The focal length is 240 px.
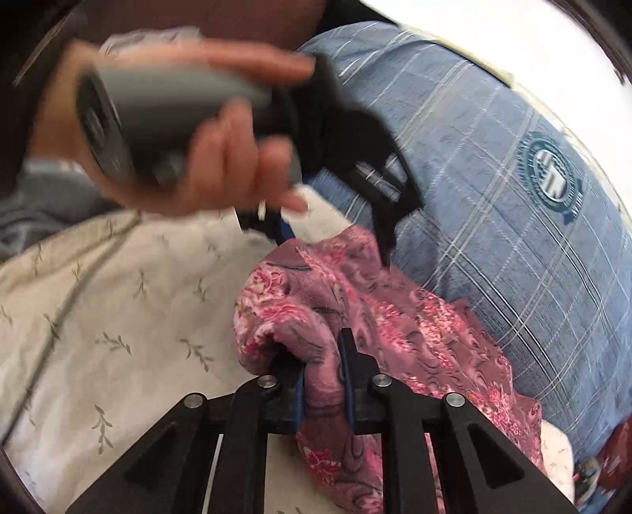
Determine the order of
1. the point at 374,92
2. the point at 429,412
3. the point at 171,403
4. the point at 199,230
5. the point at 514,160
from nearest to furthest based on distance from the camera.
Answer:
the point at 429,412 → the point at 171,403 → the point at 199,230 → the point at 514,160 → the point at 374,92

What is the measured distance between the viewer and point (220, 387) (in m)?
0.103

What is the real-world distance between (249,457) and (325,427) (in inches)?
1.75

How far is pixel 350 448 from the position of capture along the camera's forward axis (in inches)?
3.08

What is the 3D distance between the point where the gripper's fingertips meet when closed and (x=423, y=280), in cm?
21.9

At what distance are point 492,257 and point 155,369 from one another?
0.360 meters

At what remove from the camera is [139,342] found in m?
0.095

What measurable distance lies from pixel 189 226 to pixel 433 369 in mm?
235

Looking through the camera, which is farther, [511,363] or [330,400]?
[511,363]

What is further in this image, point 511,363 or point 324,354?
point 511,363

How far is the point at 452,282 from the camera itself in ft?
0.934

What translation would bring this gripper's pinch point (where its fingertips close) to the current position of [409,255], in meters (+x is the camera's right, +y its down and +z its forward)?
(0.116, -0.055, 0.176)

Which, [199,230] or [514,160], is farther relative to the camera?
[514,160]

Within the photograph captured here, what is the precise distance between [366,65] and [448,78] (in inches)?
5.44

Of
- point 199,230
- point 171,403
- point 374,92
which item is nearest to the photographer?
point 171,403

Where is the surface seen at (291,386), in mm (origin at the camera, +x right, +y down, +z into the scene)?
(-10, 40, 77)

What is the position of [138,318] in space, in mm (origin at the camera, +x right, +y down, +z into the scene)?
(-99, 26, 104)

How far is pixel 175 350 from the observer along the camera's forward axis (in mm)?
104

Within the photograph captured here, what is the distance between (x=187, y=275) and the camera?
14.4cm

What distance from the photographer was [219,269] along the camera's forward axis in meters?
0.162

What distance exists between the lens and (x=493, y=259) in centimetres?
26.5

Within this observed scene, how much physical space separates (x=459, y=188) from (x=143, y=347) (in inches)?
14.38

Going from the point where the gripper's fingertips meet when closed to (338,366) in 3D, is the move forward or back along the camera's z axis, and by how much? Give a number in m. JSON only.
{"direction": "back", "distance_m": 0.041}

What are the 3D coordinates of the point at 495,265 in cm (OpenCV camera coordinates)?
(23.4, -0.7, 26.4)

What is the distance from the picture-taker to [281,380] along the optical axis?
0.080 meters

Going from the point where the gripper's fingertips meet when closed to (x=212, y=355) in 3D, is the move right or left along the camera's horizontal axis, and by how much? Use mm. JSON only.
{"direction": "left", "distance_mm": 57}

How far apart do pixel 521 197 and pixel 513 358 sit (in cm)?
23.2
